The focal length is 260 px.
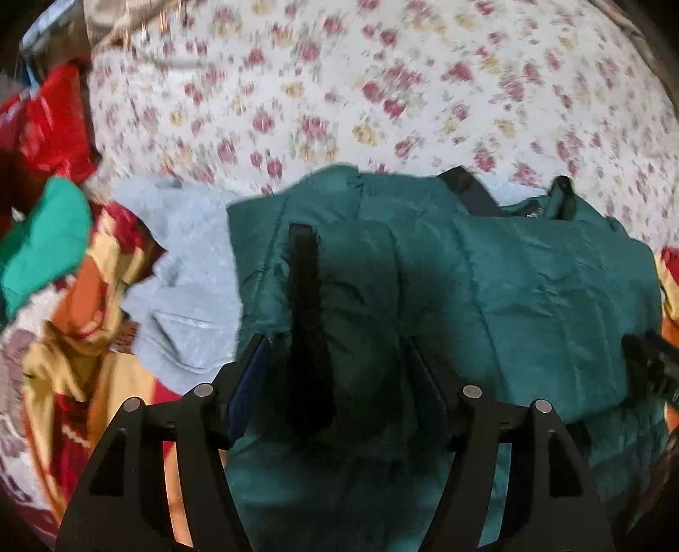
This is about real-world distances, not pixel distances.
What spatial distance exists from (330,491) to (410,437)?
0.050 meters

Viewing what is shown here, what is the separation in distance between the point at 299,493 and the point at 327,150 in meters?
0.293

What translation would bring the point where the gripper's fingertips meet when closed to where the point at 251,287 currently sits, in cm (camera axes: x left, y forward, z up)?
(4.7, 1.0, 3.0)

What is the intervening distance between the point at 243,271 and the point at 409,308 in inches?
3.72

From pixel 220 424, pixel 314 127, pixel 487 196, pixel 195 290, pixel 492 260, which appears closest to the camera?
pixel 220 424

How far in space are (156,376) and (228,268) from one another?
4.91 inches

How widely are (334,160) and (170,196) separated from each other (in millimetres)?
183

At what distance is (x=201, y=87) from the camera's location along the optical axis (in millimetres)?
252

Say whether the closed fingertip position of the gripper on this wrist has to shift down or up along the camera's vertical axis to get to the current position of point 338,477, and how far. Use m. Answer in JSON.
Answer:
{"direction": "down", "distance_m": 0.066}

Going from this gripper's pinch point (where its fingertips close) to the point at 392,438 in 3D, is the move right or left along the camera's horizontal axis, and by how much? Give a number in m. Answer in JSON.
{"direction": "right", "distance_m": 0.027}

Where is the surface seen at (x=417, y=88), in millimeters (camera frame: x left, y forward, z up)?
(-88, 221, 207)

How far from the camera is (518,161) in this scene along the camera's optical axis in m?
0.232

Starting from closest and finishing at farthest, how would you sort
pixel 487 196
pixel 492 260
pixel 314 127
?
pixel 492 260
pixel 487 196
pixel 314 127

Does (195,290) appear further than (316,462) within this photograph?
Yes

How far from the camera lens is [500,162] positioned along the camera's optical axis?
0.236 metres

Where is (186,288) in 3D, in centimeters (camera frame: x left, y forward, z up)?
(14.7, 22.8, -1.0)

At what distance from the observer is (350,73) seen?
228 mm

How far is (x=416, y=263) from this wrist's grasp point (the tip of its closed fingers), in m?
0.060

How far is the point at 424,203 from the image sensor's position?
205 millimetres

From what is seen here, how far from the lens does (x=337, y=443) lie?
0.356ft

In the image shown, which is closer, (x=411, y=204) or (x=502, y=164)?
(x=411, y=204)

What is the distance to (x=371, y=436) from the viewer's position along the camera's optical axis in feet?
0.341

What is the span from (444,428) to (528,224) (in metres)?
0.159

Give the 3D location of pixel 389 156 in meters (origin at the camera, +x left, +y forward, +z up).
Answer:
(-0.056, 0.252, 0.128)

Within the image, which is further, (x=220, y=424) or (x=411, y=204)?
(x=411, y=204)

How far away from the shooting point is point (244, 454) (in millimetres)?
108

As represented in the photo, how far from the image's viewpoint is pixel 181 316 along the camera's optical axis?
0.207m
